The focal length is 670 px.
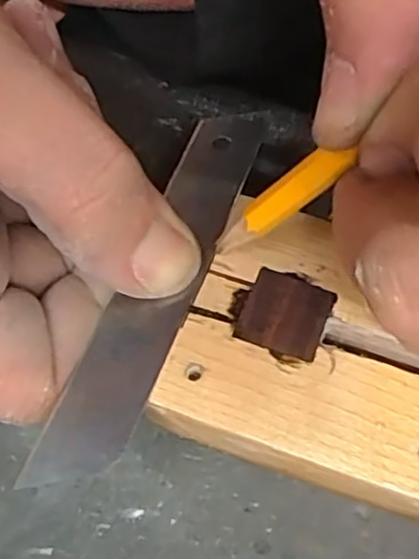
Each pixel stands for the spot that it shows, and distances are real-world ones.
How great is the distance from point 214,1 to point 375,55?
70 millimetres

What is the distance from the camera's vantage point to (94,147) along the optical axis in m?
0.13

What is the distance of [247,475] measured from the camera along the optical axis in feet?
0.52

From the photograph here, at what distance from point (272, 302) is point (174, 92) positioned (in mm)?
96

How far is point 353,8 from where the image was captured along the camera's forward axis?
0.10 m

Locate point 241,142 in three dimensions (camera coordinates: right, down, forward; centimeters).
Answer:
(0.8, -3.6, 17.2)

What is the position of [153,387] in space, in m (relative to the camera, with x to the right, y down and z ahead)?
(-0.012, 0.023, 0.143)

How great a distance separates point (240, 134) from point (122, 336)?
2.45 inches

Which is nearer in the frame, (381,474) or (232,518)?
(381,474)

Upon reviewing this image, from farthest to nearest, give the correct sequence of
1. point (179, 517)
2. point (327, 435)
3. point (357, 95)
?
1. point (179, 517)
2. point (327, 435)
3. point (357, 95)

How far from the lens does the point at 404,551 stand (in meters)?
0.15

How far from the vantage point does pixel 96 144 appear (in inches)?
5.08

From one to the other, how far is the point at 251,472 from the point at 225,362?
0.03 metres

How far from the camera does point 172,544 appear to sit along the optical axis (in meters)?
0.15

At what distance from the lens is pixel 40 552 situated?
15.4cm

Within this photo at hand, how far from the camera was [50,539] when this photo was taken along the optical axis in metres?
0.16

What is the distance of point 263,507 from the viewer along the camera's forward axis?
156mm

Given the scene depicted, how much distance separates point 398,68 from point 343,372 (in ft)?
0.21

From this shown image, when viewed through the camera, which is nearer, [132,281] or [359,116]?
[359,116]

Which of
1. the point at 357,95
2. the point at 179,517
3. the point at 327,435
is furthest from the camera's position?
the point at 179,517

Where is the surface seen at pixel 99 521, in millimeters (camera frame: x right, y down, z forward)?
(-25, 56, 156)

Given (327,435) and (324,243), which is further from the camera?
(324,243)
